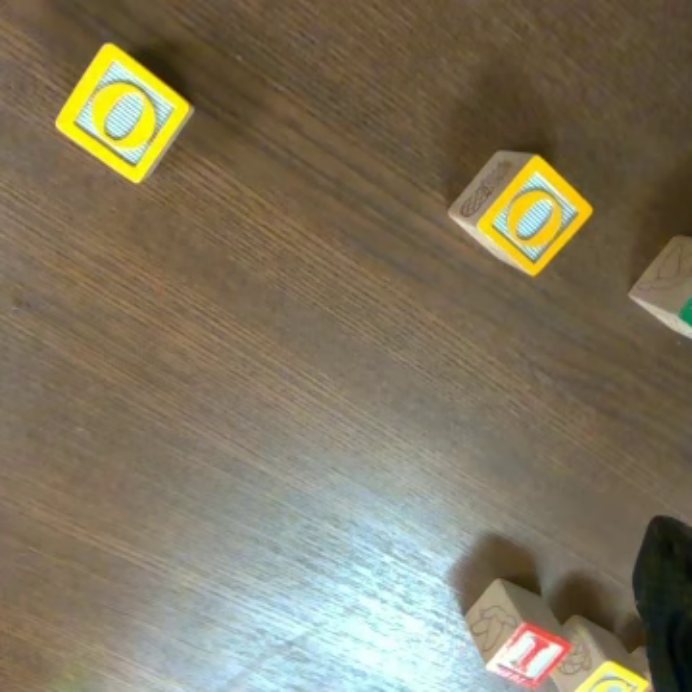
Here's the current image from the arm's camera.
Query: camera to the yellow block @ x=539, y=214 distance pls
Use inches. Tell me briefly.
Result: Depth: 8.4in.
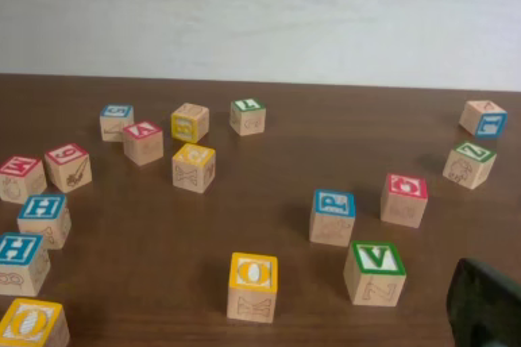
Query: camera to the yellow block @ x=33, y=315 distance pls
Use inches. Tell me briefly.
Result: Depth: 10.1in.
